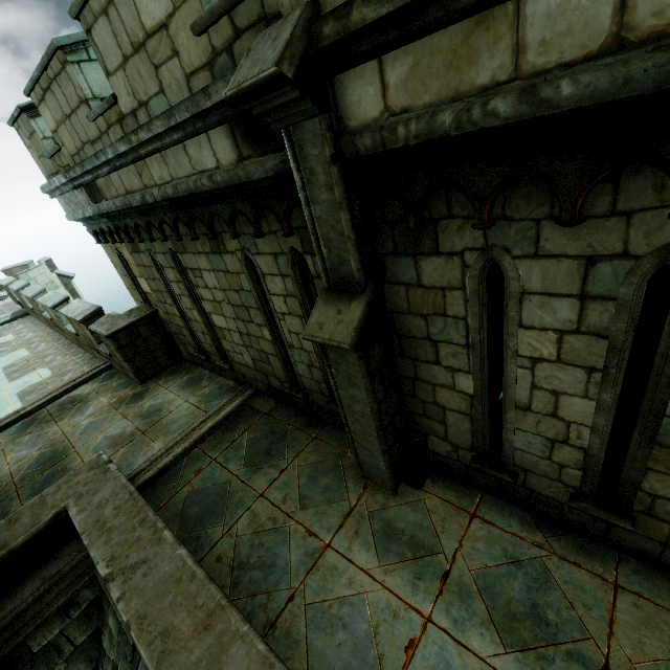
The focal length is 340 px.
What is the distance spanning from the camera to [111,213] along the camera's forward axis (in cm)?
632

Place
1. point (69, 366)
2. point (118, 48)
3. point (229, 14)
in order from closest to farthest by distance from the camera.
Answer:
point (229, 14) < point (118, 48) < point (69, 366)

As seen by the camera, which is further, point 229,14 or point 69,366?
point 69,366

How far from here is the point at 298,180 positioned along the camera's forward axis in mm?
2926

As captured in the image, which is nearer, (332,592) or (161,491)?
(332,592)

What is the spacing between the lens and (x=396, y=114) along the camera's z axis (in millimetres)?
2242

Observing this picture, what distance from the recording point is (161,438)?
6395 mm

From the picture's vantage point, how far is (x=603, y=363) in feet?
8.14

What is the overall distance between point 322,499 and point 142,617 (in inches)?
86.8

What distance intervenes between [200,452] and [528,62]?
21.0ft

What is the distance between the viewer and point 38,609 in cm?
442

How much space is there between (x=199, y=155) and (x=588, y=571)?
5.86 m

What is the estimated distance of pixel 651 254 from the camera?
78.1 inches

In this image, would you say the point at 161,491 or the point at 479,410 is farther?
the point at 161,491

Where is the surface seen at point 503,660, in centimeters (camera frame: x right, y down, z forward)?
(144, 279, 288)

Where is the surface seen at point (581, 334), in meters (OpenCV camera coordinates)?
(1.83, 0.00, 2.48)

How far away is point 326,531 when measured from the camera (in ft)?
13.8

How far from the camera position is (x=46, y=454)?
22.4 feet

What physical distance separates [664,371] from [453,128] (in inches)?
83.9

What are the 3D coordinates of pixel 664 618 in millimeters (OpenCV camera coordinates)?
(2812, 2419, 2861)

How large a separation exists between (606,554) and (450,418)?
1911mm

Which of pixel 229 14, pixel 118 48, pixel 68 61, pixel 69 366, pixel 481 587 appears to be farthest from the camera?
pixel 69 366

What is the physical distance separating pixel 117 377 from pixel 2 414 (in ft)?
11.7
